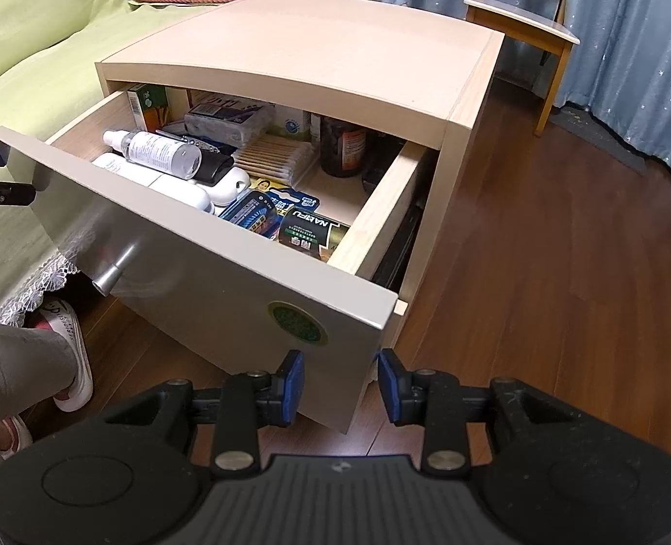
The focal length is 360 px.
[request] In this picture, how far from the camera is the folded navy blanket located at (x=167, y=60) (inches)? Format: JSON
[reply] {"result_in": null}
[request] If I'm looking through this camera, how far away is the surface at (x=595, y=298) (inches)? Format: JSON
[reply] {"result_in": 27.1}
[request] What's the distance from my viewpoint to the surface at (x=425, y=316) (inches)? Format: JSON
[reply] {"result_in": 25.9}
